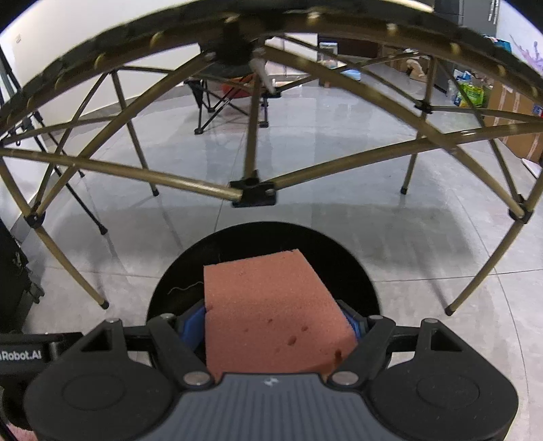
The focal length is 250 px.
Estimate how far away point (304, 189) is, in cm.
75.3
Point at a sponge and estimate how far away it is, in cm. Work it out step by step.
Position in the image: (272, 312)
Endpoints: (205, 316), (341, 310)
Size in the image = sqrt((341 - 205)^2 + (316 - 310)^2) = 136 px
Physical size ≈ 6.5 cm
Distance from the camera = focal length * physical size / size in the image = 250 * 6.5 / 136 = 11.9 cm
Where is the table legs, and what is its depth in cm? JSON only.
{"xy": [251, 136], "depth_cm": 29.3}
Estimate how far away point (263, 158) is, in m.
0.89
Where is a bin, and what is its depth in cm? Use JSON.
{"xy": [360, 271], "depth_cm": 23.6}
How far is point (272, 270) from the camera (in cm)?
14.7
